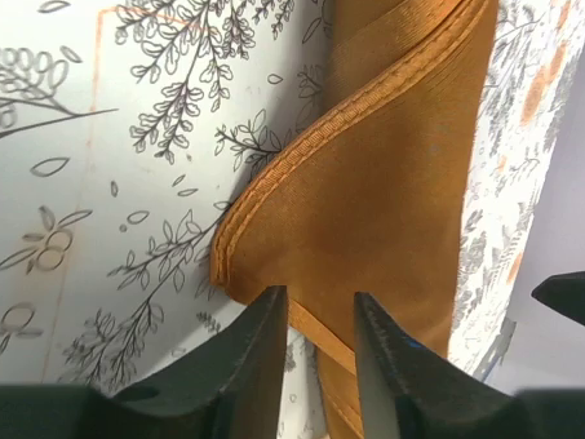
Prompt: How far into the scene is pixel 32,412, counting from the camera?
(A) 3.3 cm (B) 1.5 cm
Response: A

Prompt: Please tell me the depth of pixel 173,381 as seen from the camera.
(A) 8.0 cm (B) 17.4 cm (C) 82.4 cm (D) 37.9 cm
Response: A

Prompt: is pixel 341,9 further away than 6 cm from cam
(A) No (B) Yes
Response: B

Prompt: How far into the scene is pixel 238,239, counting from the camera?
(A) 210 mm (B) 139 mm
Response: B

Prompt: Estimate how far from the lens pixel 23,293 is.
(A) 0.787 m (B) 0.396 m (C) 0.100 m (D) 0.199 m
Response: C

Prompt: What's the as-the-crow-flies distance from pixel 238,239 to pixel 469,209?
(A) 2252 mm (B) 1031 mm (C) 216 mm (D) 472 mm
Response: C

